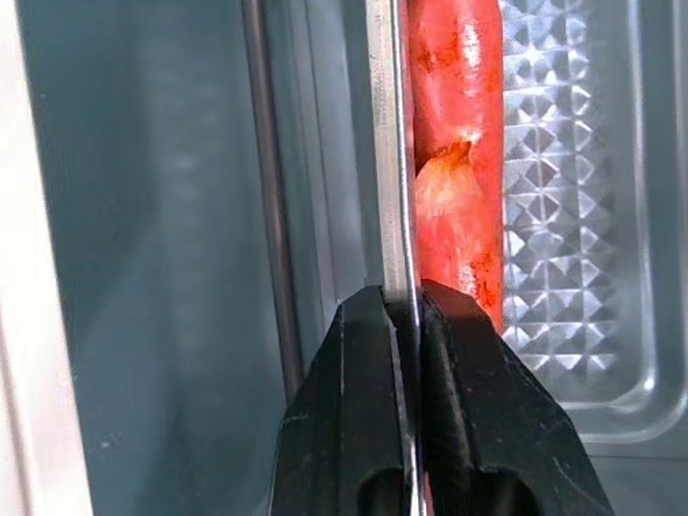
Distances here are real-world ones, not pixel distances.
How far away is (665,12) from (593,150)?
0.213ft

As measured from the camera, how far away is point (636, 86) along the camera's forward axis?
24.8cm

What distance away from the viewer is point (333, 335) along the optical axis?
7.5 cm

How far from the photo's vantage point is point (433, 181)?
0.105 m

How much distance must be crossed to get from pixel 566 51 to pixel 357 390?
0.243 m

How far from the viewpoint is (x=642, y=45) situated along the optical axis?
24.5 centimetres

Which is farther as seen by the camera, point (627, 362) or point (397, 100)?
point (627, 362)

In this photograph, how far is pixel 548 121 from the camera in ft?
0.847

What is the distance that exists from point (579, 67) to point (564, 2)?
3.1 centimetres

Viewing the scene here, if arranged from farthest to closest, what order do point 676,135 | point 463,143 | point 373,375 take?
point 676,135
point 463,143
point 373,375

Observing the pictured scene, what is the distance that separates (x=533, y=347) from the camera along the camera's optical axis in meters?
0.272

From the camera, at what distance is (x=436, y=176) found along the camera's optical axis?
10.6 centimetres

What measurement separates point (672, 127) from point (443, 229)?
0.194m

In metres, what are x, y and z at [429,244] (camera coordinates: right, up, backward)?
(0.017, 0.003, -0.106)

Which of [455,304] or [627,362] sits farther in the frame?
[627,362]

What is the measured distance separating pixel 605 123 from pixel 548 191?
4.0 cm

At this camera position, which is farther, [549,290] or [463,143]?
[549,290]

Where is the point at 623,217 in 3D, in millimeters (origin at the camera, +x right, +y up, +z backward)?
(133, 19, -256)

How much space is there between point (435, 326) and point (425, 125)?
5.0cm

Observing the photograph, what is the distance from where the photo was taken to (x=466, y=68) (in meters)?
0.108

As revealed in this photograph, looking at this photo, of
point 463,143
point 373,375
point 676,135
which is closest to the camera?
point 373,375

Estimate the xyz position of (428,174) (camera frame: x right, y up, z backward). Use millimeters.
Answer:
(17, 16, -106)

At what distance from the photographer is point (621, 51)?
24.8 cm
